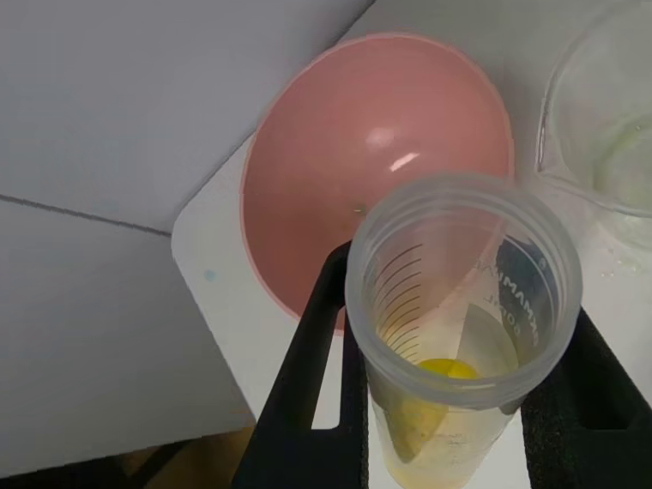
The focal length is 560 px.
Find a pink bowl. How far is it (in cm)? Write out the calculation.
Position in the image: (388, 117)
Opposite edges: (243, 227), (484, 75)
Apparent span = √((484 − 243)² + (227 − 75)²) = 285 px
True span ≈ 14.7 cm
Depth = focal length × true span ÷ apparent span = 560 × 14.7 ÷ 285 = 28.9 cm
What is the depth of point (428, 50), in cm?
26.3
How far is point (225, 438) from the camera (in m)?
1.367
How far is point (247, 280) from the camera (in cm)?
40.0
